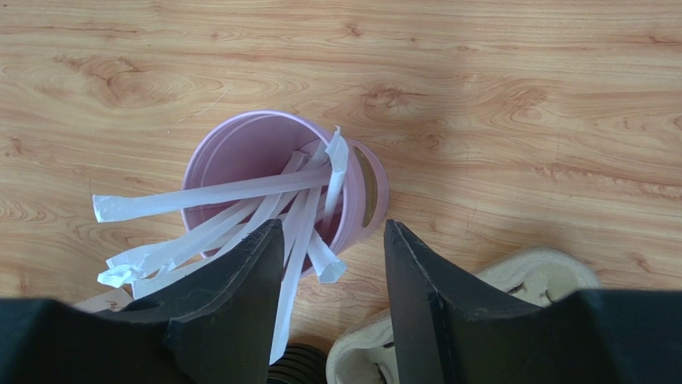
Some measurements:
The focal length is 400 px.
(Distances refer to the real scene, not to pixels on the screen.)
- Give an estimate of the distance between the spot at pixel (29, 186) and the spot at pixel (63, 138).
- 8.0 centimeters.
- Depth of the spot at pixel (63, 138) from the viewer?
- 46.8 centimeters.
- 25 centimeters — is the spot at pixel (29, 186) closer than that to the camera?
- No.
